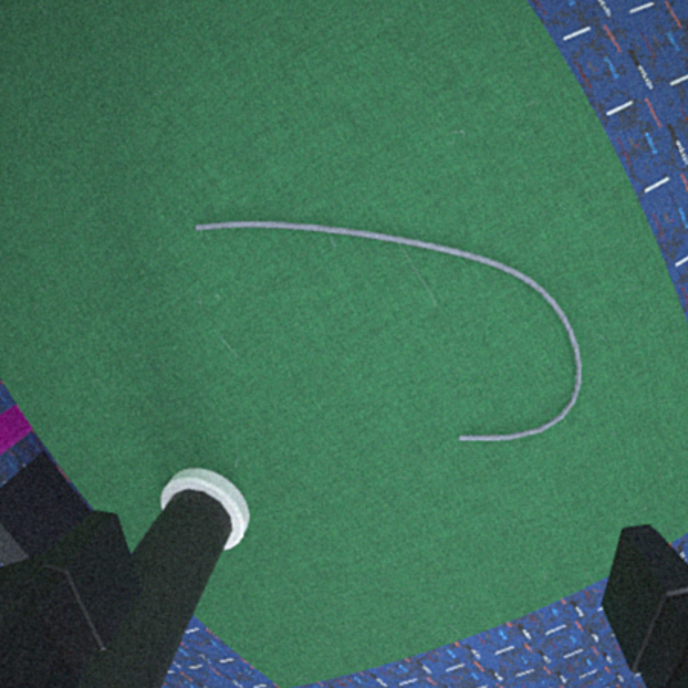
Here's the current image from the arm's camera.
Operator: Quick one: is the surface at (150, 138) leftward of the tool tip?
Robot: Yes.
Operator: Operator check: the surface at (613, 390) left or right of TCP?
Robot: Right.
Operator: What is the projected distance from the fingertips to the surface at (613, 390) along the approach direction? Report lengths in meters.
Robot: 0.299 m.
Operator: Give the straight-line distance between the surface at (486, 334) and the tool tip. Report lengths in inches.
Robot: 12.0 in.
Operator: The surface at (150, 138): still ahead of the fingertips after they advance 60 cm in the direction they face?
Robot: No.
